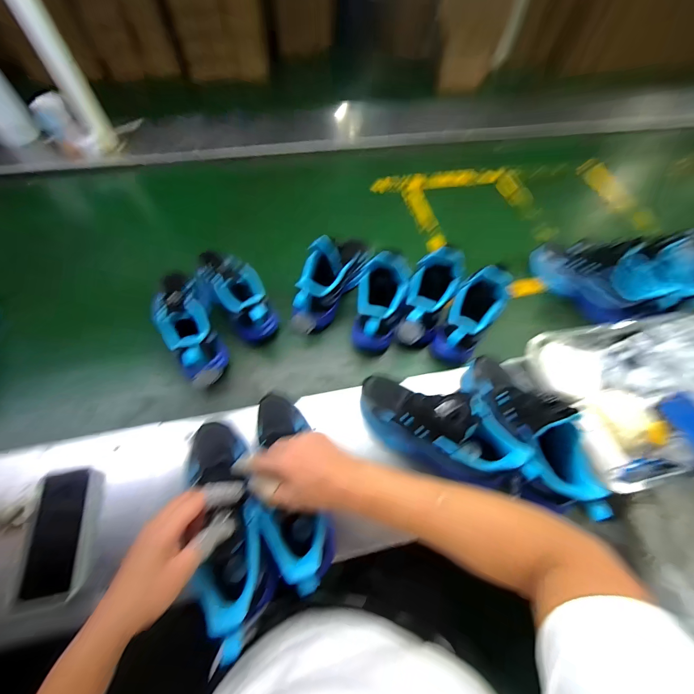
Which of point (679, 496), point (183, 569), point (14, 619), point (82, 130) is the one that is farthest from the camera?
point (82, 130)

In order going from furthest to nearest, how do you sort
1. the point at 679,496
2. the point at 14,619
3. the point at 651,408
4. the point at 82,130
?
1. the point at 82,130
2. the point at 679,496
3. the point at 651,408
4. the point at 14,619

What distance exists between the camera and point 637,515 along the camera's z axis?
68.8 centimetres

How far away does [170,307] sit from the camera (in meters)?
0.514

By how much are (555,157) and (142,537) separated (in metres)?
1.643

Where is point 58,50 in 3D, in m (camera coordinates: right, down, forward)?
(-0.656, -0.673, 0.699)

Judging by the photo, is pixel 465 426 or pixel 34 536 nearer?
pixel 465 426

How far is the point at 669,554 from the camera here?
65.1 centimetres

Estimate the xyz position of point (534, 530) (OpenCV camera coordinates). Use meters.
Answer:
(0.161, 0.158, 0.264)

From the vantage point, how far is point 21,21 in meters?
0.647

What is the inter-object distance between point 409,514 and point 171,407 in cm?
47.7

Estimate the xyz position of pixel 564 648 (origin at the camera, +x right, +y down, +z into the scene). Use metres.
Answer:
(0.130, 0.180, 0.184)

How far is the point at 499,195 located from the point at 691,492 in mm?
854

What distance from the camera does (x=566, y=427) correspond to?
1.393 ft

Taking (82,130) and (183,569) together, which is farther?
(82,130)

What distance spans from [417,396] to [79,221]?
1288 mm

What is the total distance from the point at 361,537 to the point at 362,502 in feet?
0.589

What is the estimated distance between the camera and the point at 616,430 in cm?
46.9

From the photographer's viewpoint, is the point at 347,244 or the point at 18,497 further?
the point at 347,244

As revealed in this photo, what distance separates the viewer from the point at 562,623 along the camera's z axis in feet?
0.639

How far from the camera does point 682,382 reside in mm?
525

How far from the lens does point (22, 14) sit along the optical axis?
63.2 cm

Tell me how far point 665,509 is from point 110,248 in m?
1.869
